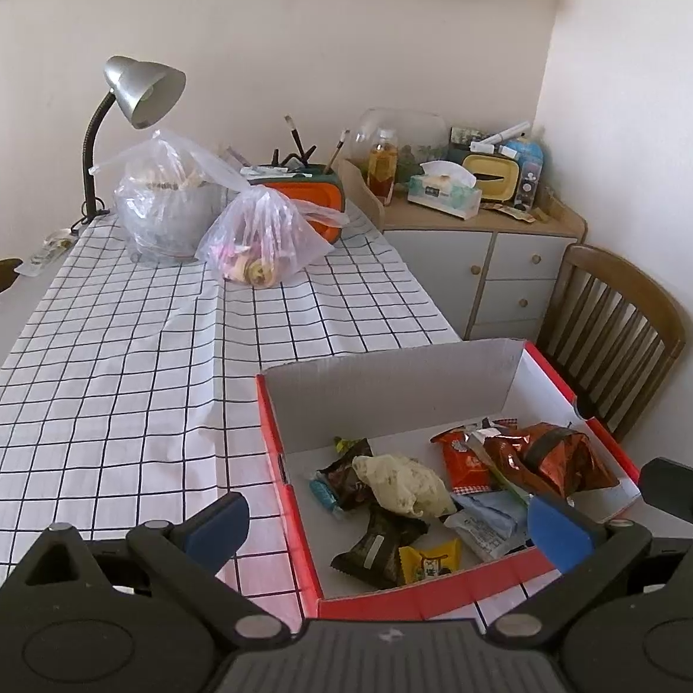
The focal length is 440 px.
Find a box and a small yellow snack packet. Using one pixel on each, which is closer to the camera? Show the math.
Box: pixel (399, 397), depth ~ 44.2 cm
Small yellow snack packet: pixel (441, 560), depth ~ 33.2 cm
Depths: 33.2 < 44.2
Closer to the camera: small yellow snack packet
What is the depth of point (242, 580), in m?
0.33
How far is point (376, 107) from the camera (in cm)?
99.7
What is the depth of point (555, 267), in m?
1.12
